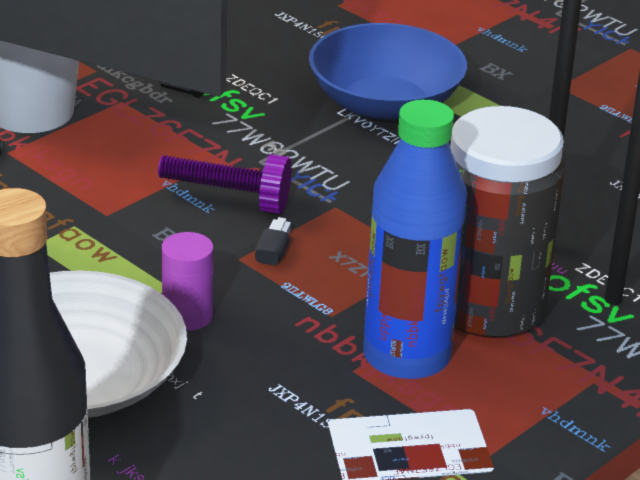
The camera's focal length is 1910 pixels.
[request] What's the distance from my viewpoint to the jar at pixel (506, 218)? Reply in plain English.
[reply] It's about 1.114m away.
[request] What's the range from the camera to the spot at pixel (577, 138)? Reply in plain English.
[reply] Close to 1.369m.
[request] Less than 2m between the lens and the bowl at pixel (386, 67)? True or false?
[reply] True
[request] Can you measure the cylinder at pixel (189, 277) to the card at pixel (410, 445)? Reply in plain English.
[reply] That's roughly 0.170m.
